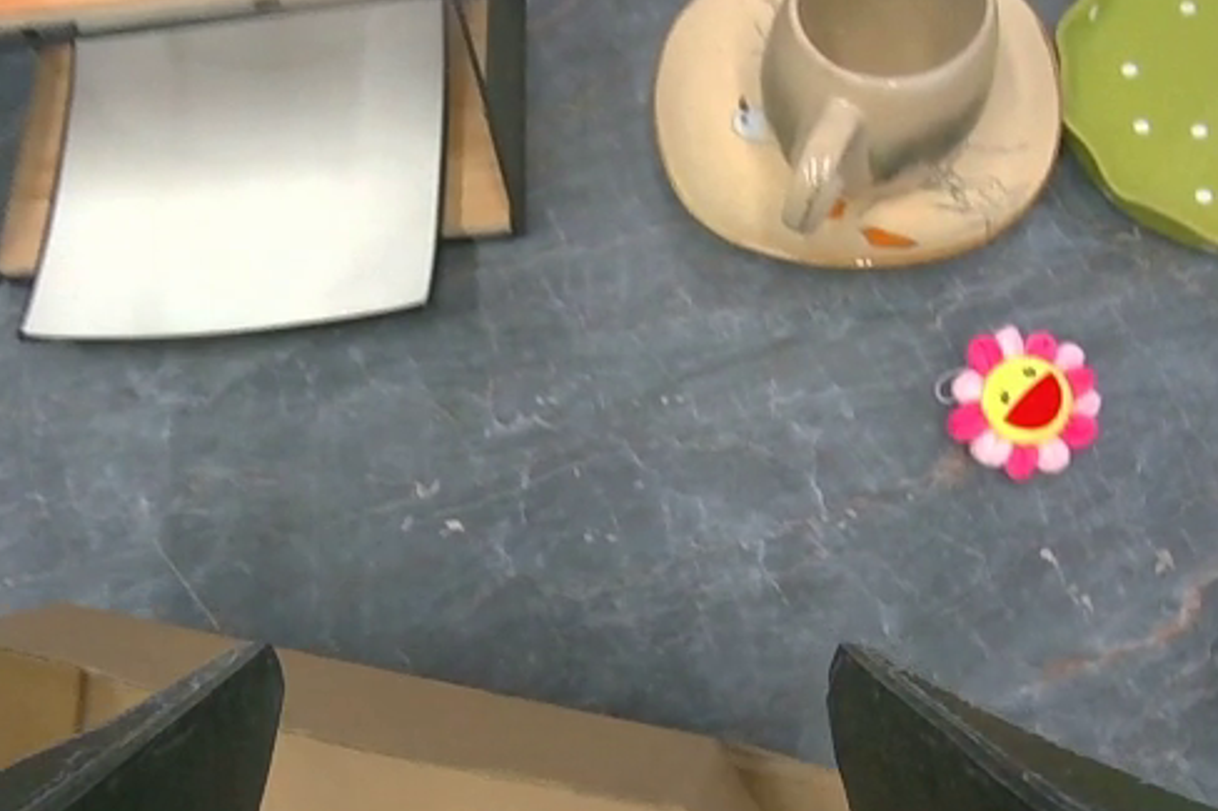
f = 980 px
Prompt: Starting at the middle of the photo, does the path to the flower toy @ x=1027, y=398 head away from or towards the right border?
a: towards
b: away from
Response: a: towards

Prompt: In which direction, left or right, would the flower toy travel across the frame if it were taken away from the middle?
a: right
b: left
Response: a: right

